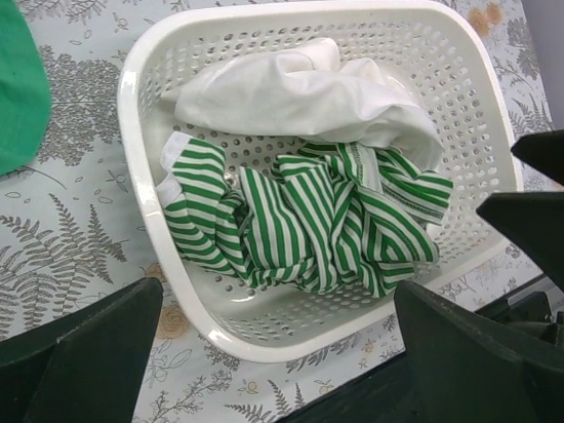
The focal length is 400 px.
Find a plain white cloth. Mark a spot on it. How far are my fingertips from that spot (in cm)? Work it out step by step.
Where the fingertips would meet: pixel (277, 289), depth ≈ 14.9 cm
Plain white cloth: pixel (290, 92), depth ≈ 28.3 cm
Forward = object depth - fingertip depth = 28.3 - 14.9 = 13.4 cm
Right of the fingertips ≈ 0.8 cm
Down from the fingertips ≈ -12.2 cm
Straight-line distance = √(forward² + right² + down²) = √(13.4² + 0.8² + (-12.2)²) = 18.1 cm
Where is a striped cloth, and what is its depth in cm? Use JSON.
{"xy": [337, 217], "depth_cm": 28.5}
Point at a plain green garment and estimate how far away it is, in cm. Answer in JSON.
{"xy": [5, 88], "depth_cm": 27.5}
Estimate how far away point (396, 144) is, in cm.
33.8
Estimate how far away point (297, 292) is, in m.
0.368
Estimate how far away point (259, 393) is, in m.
0.348
